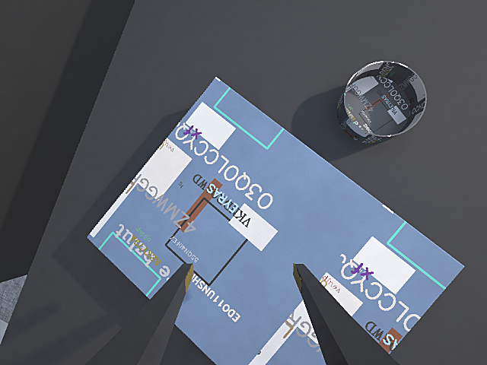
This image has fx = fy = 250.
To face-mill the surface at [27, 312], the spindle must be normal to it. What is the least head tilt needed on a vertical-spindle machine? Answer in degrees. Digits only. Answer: 0
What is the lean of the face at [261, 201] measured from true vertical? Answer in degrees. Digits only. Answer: 90
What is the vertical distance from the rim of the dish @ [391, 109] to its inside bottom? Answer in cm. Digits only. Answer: 2.5
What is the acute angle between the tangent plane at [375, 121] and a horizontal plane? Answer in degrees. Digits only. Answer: 0
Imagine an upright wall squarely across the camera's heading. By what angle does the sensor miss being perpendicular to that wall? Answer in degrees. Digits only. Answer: 8
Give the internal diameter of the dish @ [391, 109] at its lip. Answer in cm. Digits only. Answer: 6.6
